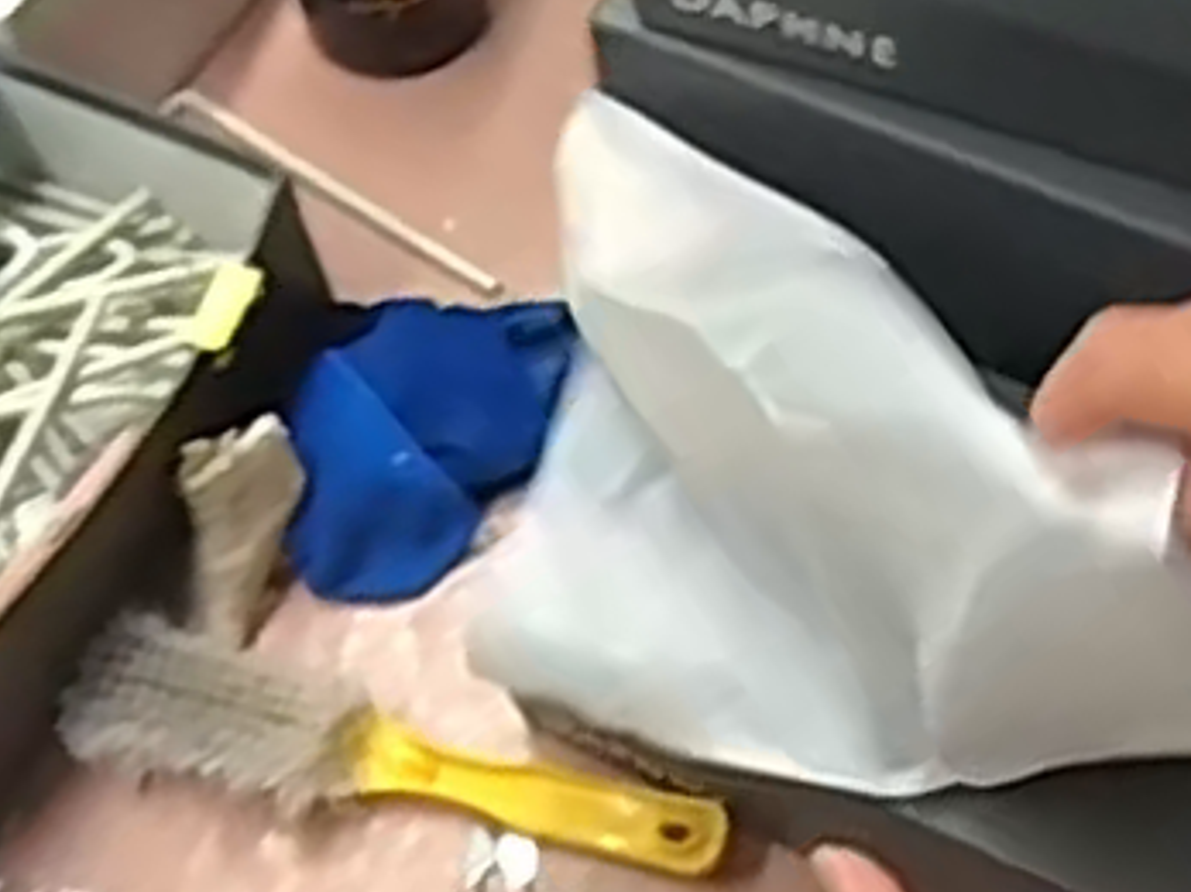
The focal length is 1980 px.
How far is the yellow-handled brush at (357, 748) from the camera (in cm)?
67.8
